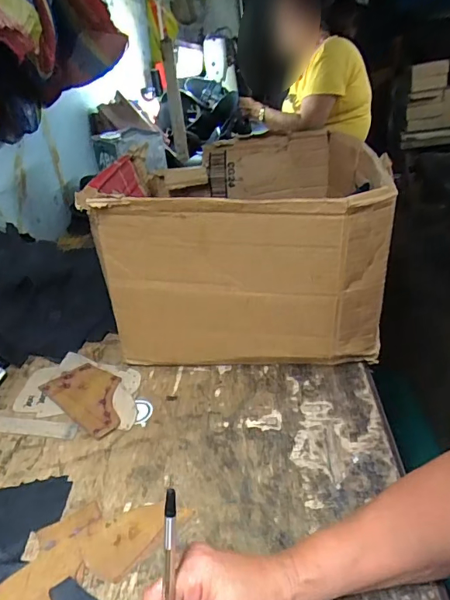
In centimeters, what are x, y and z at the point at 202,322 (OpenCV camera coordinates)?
(-2.8, 2.8, 54.4)

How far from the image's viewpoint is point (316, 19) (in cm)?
222.0

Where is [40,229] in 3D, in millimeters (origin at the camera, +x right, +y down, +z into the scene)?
(-415, -158, 998)

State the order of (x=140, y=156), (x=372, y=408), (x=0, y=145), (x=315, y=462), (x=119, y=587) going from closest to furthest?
(x=119, y=587) → (x=315, y=462) → (x=372, y=408) → (x=140, y=156) → (x=0, y=145)

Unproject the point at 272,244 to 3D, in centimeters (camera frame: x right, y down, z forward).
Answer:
(5.2, -6.0, 48.0)

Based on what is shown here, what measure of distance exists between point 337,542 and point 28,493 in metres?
0.308

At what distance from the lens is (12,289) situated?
27.97 inches

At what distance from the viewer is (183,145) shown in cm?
132.5

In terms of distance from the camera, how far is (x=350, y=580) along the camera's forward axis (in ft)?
1.032

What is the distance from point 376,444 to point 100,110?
1205 millimetres

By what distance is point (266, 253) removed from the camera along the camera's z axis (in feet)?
1.599

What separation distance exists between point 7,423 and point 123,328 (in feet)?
0.595

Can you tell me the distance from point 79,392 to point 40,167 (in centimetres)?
65.4

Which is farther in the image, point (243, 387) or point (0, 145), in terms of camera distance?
point (0, 145)

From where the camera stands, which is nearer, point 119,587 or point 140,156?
point 119,587

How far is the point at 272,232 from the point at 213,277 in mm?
90

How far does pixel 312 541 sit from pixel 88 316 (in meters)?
0.502

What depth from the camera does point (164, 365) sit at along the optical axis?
608mm

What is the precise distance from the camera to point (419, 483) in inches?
13.64

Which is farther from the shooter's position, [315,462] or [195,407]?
[195,407]

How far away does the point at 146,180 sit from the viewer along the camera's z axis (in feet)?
2.588

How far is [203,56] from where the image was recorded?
1.525 meters

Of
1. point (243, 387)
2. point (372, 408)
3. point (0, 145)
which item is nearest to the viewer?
point (372, 408)
